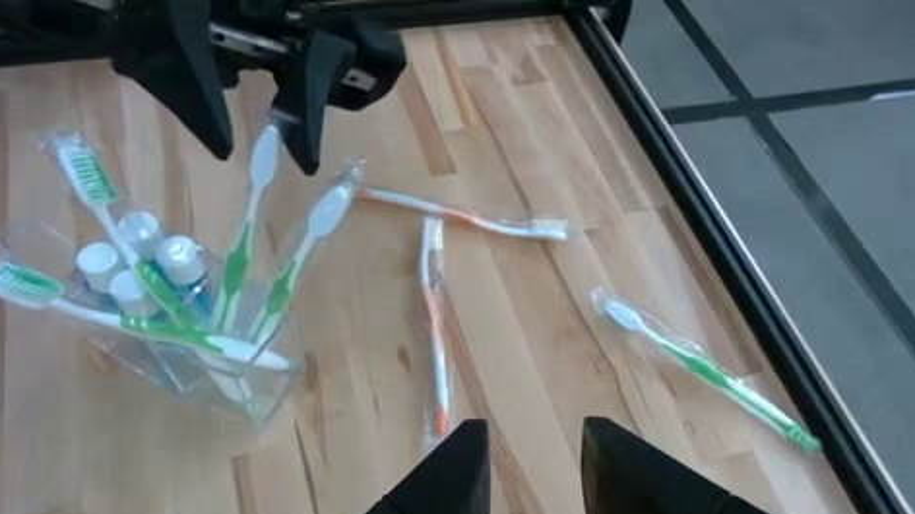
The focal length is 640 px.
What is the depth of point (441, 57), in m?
0.630
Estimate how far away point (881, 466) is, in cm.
45.1
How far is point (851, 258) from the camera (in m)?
1.723
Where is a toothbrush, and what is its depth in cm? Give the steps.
Location: (669, 342)
Edges: (594, 293), (820, 445)
Span in the image = sqrt((820 - 594)^2 + (445 - 293)^2) = 272 px
Real span: about 20.1 cm
Depth = focal length * real span / span in the image = 640 * 20.1 / 272 = 47.3 cm
